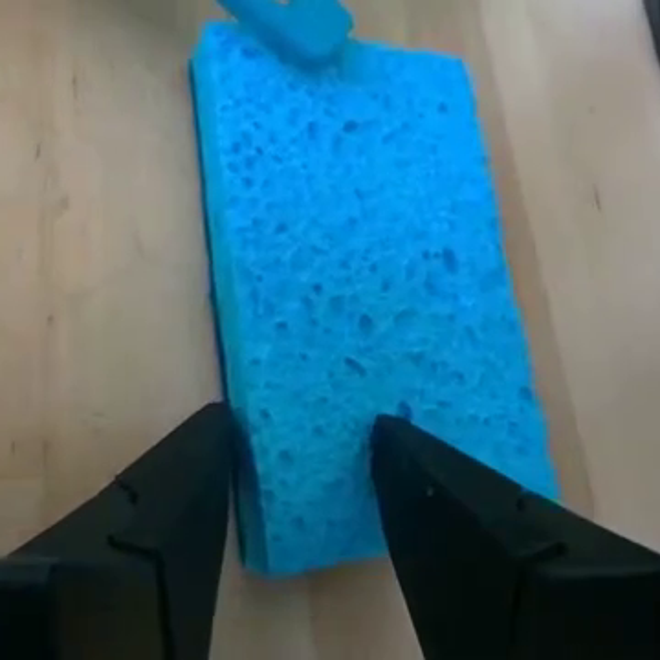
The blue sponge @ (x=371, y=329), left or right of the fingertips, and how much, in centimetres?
1.3 centimetres to the right
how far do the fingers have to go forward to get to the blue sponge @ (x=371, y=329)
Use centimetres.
0.7 centimetres
